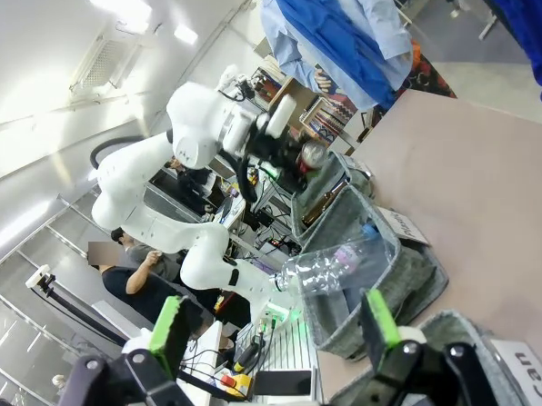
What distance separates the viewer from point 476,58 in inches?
82.10

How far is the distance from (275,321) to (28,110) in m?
2.676

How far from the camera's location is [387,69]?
103.8cm

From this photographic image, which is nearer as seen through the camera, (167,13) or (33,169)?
(33,169)

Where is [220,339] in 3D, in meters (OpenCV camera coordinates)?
(-0.204, 0.552, 1.248)

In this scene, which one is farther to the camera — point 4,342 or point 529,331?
point 4,342

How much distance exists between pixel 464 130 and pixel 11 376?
10.860 feet

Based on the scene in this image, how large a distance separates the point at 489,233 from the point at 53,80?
10.198 feet

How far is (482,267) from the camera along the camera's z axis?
39.7 centimetres

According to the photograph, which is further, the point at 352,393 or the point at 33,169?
the point at 33,169

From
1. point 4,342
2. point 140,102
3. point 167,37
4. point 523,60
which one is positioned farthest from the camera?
point 140,102

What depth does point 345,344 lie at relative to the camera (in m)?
0.472

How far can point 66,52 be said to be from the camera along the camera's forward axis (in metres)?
2.199

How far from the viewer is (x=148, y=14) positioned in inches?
116.71

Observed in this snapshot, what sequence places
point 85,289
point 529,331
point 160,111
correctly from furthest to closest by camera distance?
point 160,111
point 85,289
point 529,331

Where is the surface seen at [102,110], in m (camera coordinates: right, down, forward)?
(-2.008, -1.112, 3.479)

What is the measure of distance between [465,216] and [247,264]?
0.769 metres

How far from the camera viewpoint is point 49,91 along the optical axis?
2.330 m

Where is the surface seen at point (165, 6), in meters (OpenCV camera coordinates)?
(-1.176, -2.217, 3.131)

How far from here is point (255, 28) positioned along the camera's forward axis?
182.66 inches

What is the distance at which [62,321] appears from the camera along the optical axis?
8.500 feet

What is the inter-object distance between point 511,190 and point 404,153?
38.0 cm

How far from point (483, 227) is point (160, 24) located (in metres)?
3.943
